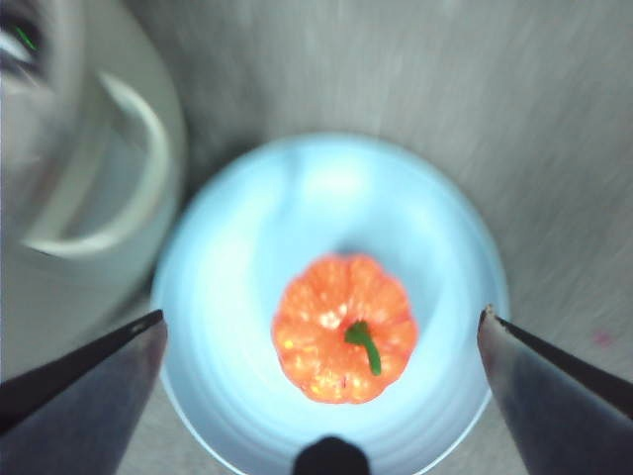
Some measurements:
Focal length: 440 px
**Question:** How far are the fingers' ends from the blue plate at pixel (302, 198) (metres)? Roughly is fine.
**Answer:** 0.16

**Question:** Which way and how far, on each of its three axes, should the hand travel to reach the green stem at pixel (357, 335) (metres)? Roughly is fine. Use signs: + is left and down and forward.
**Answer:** [-0.02, 0.05, 0.07]

